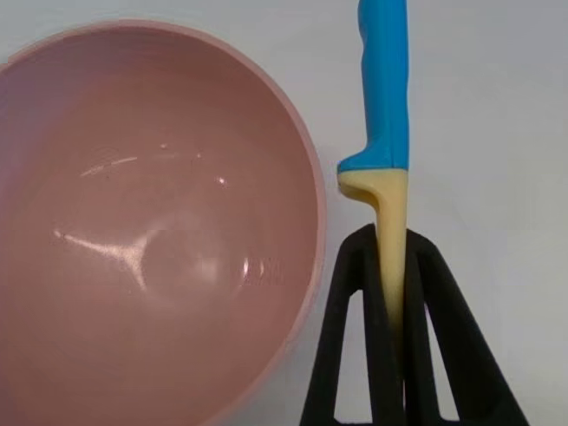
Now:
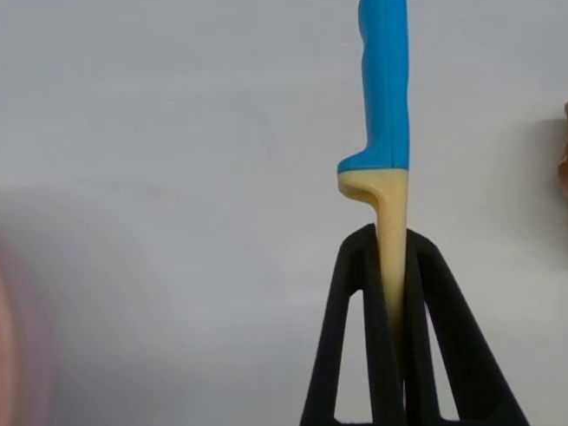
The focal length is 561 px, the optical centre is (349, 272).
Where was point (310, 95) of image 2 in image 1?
[563, 120]
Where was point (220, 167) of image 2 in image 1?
[471, 163]
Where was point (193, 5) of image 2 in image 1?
[480, 27]
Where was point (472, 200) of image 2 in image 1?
out of view
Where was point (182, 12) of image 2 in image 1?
[469, 31]
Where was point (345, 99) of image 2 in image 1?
out of view
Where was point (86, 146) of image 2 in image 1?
hidden
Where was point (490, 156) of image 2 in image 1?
out of view
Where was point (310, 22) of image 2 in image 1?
out of view
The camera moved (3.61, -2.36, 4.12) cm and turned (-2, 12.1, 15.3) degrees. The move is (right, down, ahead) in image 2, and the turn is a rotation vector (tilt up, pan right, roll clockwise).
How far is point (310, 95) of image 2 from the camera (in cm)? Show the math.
In image 1: (563, 120)
Lens distortion: small
Without the rotation = (563, 120) rotated by (2, -12.1, -15.3) degrees = (391, 73)
Disparity in x = 391 - 310 = 81 px
Pixels from centre = 391 - 349 = 42 px
Depth = (focal length · move right - pixels from centre · move ahead) / disparity = (561 · 3.61 - 42 · 4.12) / 81 = (2025.21 - 173.04) / 81 = 1852.17 / 81 = 22.9 cm
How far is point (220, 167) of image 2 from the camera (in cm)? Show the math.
In image 1: (471, 163)
Lens distortion: small
Without the rotation = (471, 163) rotated by (2, -12.1, -15.3) degrees = (317, 132)
Disparity in x = 317 - 220 = 97 px
Pixels from centre = 317 - 349 = -32 px
Depth = (focal length · move right - pixels from centre · move ahead) / disparity = (561 · 3.61 - (-32) · 4.12) / 97 = (2025.21 - (-131.84)) / 97 = 2157.05 / 97 = 22.2 cm
